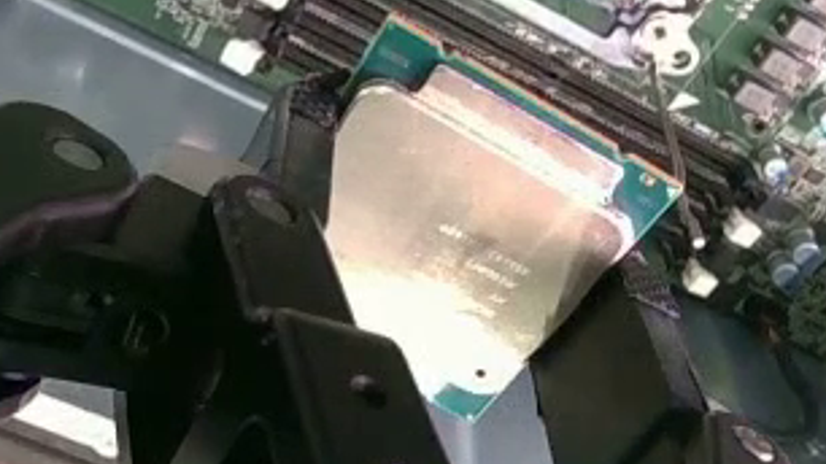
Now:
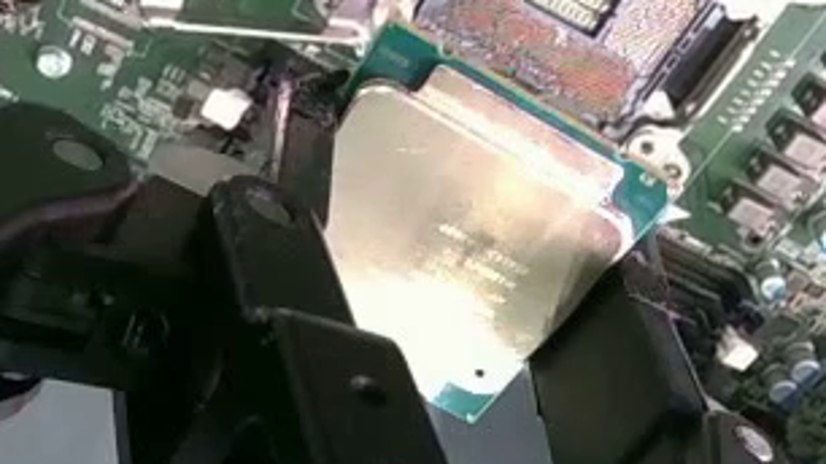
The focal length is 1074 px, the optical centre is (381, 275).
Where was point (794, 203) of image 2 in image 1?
[795, 90]
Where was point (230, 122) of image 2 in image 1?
[278, 3]
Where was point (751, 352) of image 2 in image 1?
[755, 230]
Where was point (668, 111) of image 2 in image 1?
out of view
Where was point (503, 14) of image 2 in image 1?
out of view
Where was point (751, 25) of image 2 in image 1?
out of view
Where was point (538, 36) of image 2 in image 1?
out of view
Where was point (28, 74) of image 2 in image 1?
out of view
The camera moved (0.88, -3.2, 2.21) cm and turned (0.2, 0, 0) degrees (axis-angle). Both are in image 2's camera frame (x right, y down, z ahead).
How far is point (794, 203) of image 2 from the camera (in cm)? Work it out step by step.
In image 1: (795, 90)
Lens distortion: small
Without the rotation = (795, 90) rotated by (-0.2, 0, 0) degrees = (795, 94)
Shift in y = 94 - 203 = -109 px
Pixels from centre = 94 - 275 = -181 px
Depth = (focal length * move down - pixels from centre * move ahead) / shift = (1074 * (-3.2) - (-181) * 2.21) / (-109) = (-3436.8 - (-400.01)) / (-109) = -3036.79 / (-109) = 27.9 cm
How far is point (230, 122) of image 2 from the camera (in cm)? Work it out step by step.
In image 1: (278, 3)
Lens distortion: small
Without the rotation = (278, 3) rotated by (-0.2, 0, 0) degrees = (278, 7)
Shift in y = 7 - 122 = -115 px
Pixels from centre = 7 - 275 = -268 px
Depth = (focal length * move down - pixels from centre * move ahead) / shift = (1074 * (-3.2) - (-268) * 2.21) / (-115) = (-3436.8 - (-592.28)) / (-115) = -2844.52 / (-115) = 24.7 cm
